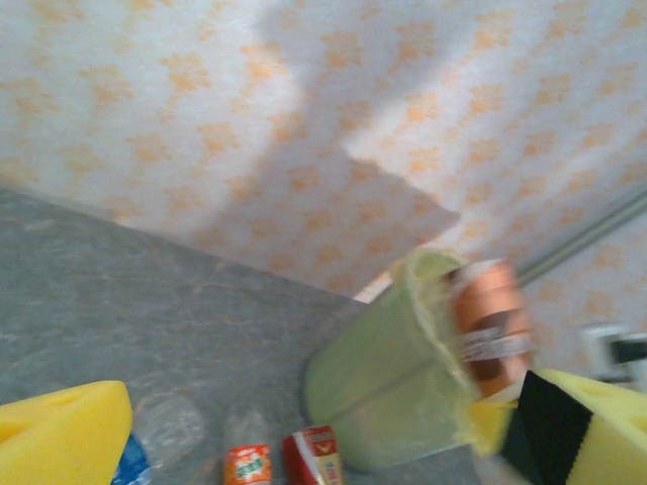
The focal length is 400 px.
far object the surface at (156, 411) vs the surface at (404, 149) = surface at (404, 149)
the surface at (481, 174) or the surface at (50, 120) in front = surface at (50, 120)
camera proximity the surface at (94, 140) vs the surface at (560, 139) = surface at (94, 140)
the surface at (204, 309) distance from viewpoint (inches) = 24.8
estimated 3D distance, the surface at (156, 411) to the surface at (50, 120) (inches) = 15.0
